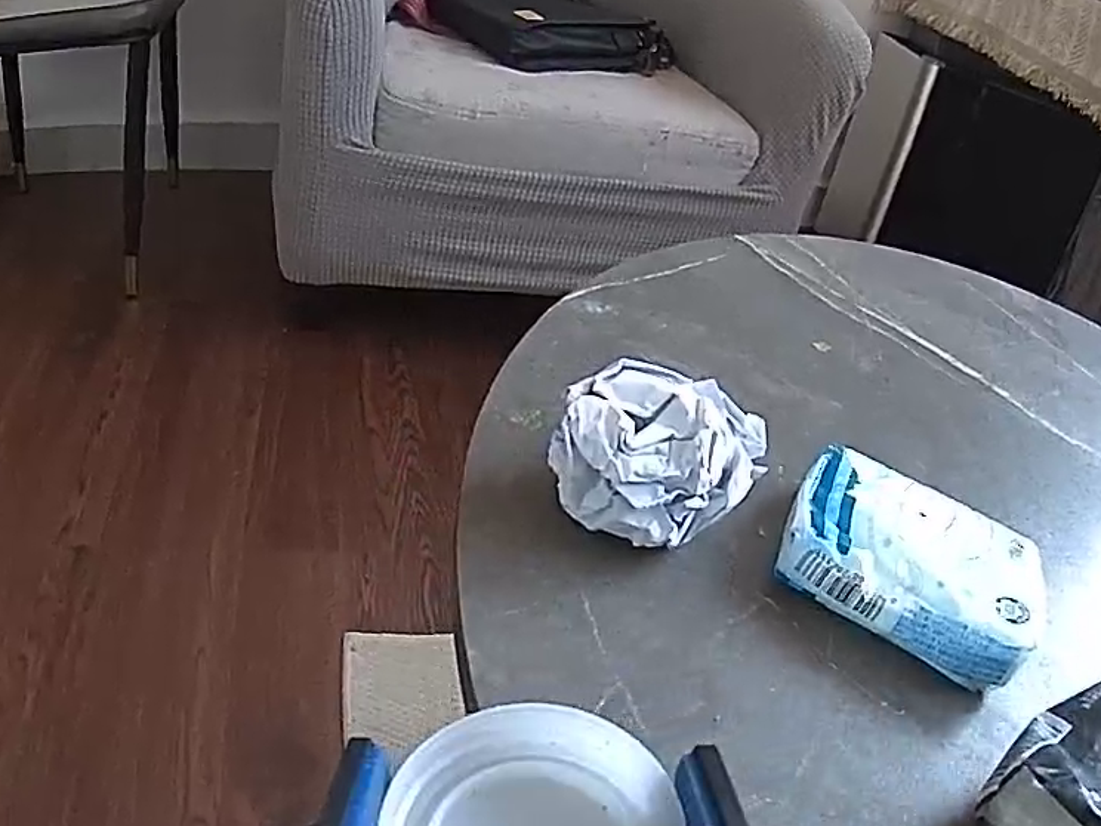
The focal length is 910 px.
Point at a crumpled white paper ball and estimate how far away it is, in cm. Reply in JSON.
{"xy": [657, 453], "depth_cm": 21.9}
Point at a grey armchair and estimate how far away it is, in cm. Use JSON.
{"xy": [554, 76], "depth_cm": 105.8}
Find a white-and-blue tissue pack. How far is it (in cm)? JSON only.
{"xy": [916, 564], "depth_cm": 22.2}
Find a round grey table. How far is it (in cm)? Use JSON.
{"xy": [909, 387], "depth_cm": 32.9}
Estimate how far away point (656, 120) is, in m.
1.010
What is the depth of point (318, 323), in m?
1.216
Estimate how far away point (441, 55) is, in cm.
105.4
